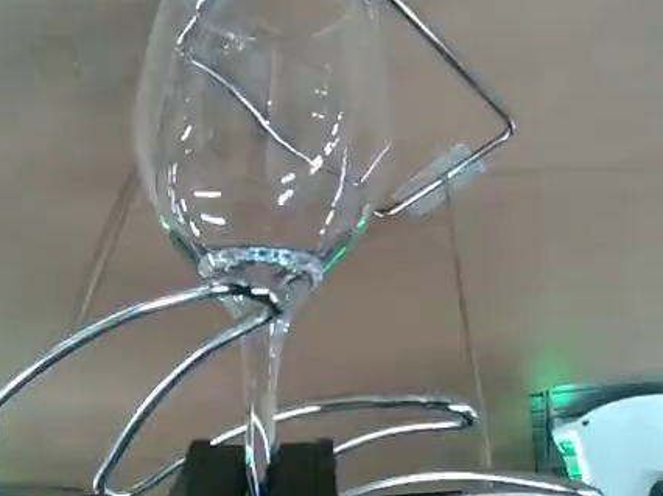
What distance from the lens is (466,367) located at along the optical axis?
1.983ft

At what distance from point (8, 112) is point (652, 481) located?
62.5 centimetres

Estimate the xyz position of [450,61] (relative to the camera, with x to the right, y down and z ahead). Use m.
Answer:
(0.068, -0.108, 0.358)

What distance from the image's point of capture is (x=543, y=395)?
25.31 inches

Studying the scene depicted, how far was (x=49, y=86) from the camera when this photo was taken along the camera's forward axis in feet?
1.235

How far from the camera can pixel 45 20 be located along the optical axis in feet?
1.130

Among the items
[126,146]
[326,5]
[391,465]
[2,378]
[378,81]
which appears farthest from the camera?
[391,465]

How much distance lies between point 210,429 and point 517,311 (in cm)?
40.1

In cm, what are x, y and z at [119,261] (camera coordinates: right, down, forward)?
(-18.0, 1.2, 50.1)

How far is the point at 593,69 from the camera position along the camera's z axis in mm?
360

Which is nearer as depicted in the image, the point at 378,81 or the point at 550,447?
the point at 378,81

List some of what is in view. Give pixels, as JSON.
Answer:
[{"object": "wire goblet holder", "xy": [438, 45]}, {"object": "clear glass goblet", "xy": [260, 136]}]

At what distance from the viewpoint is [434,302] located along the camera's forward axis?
52.7cm

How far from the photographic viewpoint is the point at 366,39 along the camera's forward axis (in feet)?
1.142

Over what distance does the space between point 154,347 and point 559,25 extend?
1.493 feet

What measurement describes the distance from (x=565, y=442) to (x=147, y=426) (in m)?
0.493

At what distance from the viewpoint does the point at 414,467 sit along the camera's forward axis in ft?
2.597

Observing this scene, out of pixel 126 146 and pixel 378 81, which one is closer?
pixel 378 81
